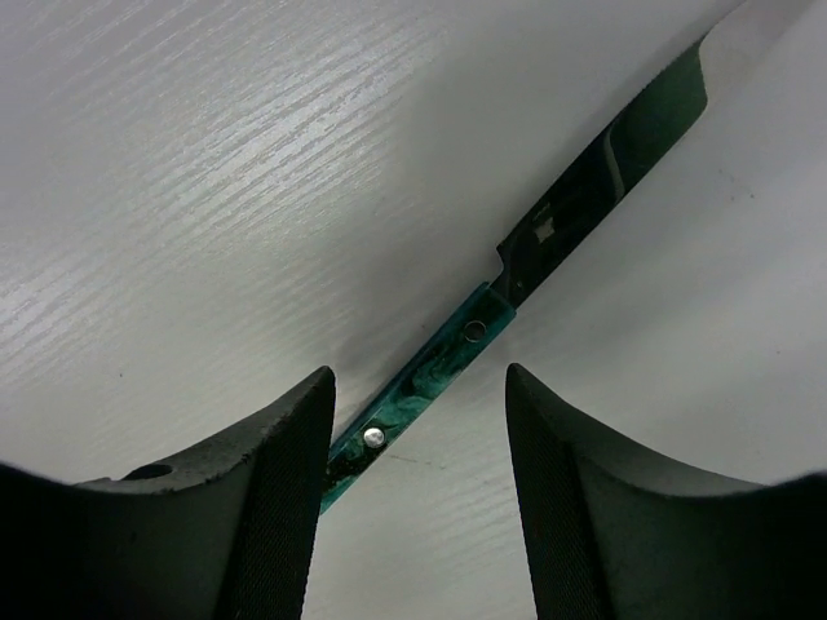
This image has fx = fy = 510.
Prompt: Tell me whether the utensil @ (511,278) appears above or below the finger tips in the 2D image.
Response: above

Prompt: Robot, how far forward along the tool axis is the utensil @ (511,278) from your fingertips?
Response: 22 mm

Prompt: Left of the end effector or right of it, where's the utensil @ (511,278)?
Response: right

